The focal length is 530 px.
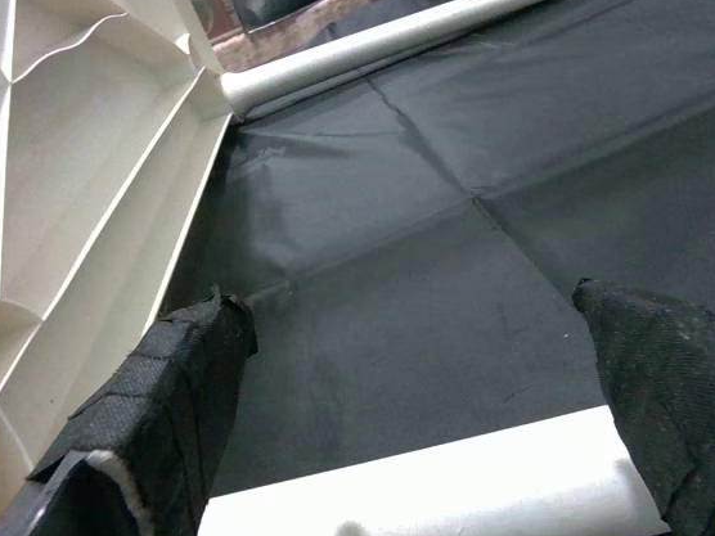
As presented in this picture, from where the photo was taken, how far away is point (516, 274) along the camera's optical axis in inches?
10.80

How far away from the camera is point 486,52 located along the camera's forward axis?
0.579m

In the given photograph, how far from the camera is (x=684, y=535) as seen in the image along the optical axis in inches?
2.71

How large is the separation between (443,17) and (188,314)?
0.612 meters

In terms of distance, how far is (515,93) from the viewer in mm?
470

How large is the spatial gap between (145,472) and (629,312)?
76 millimetres

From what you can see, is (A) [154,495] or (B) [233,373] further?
(B) [233,373]

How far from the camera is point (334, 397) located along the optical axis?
0.825 ft

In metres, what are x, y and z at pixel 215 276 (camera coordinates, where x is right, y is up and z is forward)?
(-0.103, -0.006, 0.388)

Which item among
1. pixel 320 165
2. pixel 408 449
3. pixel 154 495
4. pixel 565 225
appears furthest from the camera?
pixel 320 165

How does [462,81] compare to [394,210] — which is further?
[462,81]

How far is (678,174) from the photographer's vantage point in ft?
0.958

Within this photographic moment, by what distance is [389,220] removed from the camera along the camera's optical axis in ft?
1.224

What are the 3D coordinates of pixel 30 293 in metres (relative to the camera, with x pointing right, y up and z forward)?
(-0.134, -0.010, 0.221)

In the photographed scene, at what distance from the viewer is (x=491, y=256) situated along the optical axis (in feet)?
0.973

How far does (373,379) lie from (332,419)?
27 millimetres

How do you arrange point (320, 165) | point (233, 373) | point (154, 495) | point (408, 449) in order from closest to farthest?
point (154, 495)
point (233, 373)
point (408, 449)
point (320, 165)

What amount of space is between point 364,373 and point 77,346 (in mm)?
128

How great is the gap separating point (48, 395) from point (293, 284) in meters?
0.166

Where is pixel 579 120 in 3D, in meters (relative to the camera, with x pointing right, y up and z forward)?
(0.169, 0.113, 0.389)

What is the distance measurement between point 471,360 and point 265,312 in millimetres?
146

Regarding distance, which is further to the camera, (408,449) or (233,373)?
(408,449)

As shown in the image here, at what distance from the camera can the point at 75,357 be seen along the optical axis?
0.229m
